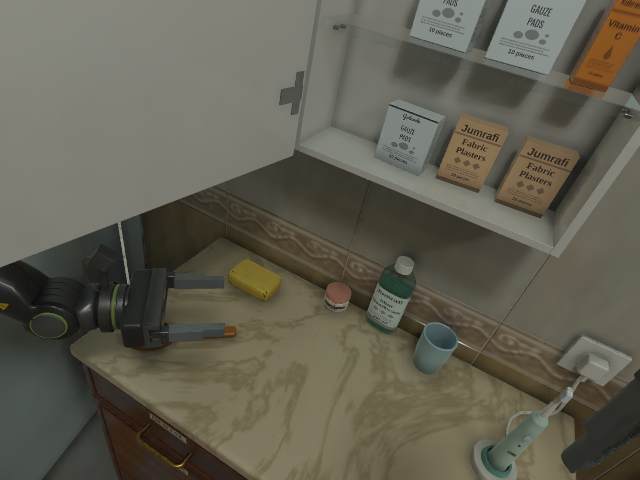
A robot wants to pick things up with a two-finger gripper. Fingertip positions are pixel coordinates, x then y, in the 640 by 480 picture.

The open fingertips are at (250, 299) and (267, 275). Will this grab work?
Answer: Yes

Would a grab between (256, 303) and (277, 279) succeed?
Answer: Yes

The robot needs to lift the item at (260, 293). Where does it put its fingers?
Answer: [[248, 298], [281, 284]]

